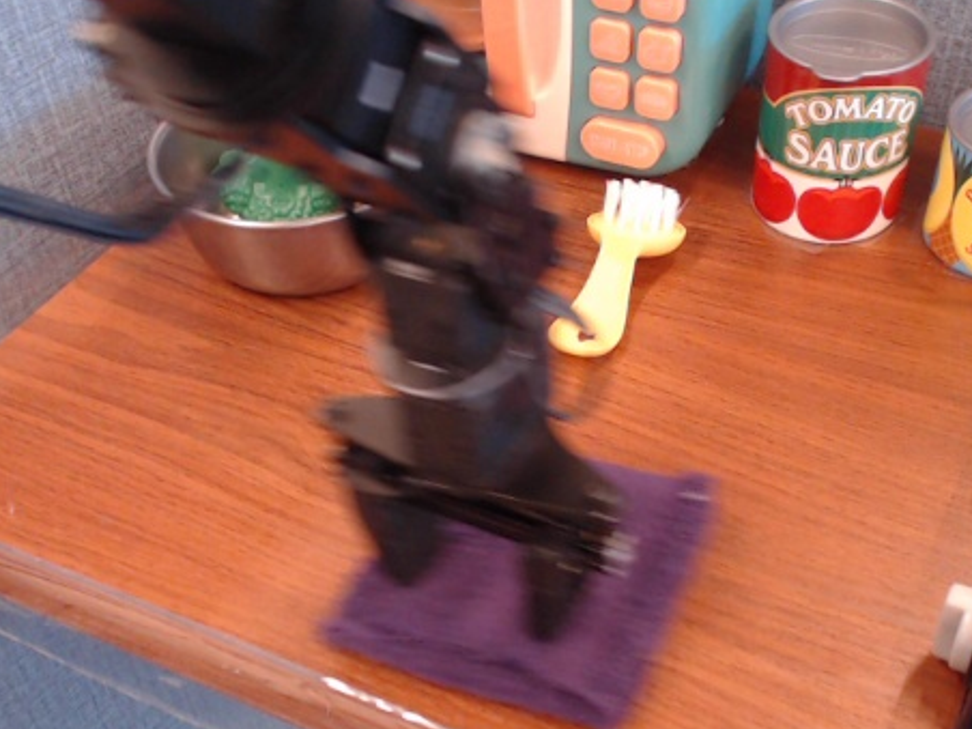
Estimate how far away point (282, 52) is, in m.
0.22
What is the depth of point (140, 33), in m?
0.23
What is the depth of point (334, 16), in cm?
22.8
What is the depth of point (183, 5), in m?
0.21
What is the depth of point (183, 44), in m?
0.23
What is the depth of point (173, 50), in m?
0.23
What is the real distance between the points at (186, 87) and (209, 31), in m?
0.02
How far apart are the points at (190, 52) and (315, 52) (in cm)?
2.2
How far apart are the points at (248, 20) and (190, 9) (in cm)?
1.2
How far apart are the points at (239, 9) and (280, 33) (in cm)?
1.1
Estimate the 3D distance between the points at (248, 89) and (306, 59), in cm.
1.2
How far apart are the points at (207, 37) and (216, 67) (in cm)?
0.7
